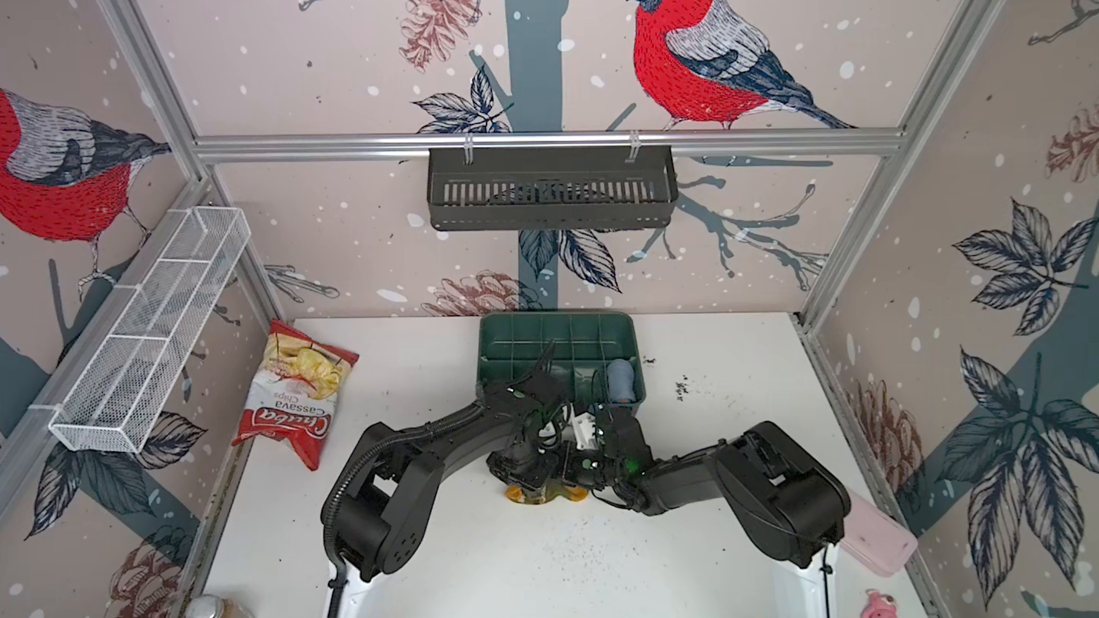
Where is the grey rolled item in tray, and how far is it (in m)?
(620, 375), 1.040 m
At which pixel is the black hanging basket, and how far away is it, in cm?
(468, 192), 94.7 cm
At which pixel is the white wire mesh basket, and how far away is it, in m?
(111, 402), 0.706 m
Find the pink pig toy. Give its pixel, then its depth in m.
(880, 611), 0.819 m
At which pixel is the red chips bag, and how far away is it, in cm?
(300, 377), 105.2 cm
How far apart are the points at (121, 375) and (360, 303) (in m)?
0.549
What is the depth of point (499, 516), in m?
0.941
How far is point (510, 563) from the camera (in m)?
0.890
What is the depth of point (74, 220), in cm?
73.0
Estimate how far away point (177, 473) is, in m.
0.936
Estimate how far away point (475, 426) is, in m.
0.646
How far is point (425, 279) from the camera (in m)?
1.192
